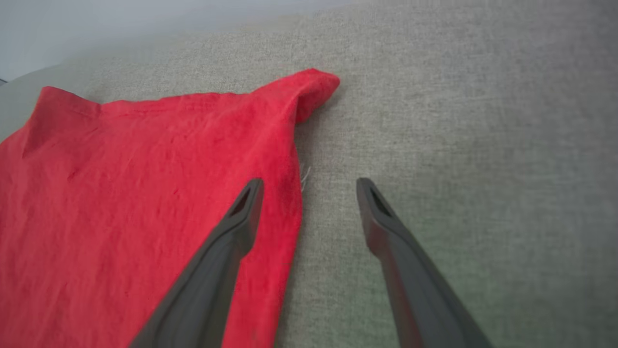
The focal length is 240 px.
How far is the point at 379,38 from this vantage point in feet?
0.53

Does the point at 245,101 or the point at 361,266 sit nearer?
the point at 361,266

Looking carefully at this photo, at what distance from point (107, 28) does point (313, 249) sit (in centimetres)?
54.3

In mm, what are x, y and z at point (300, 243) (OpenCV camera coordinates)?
(-4, 39, 128)

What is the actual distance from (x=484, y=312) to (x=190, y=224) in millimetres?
162

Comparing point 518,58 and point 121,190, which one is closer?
point 518,58

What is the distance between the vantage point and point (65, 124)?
20.4 centimetres

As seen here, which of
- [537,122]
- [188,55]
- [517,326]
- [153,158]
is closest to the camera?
[517,326]

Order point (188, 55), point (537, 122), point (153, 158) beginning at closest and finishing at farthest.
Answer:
1. point (537, 122)
2. point (153, 158)
3. point (188, 55)

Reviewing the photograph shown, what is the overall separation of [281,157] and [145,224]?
0.11 metres

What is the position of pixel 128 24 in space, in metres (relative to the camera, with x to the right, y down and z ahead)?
(-0.309, -0.253, 0.389)

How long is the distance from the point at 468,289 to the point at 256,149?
0.417 feet

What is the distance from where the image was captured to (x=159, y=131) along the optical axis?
0.585 ft

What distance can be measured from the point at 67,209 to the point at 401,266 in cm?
24.3

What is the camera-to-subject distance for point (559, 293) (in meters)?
0.10

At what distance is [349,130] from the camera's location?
0.14 metres

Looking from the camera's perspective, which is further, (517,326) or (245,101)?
(245,101)

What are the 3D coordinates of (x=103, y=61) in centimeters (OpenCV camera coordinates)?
(-22.7, -12.2, 25.1)

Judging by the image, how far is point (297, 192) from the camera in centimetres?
13.3

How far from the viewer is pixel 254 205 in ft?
0.29

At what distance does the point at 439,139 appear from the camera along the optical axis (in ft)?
0.42

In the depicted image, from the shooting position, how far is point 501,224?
0.354 ft
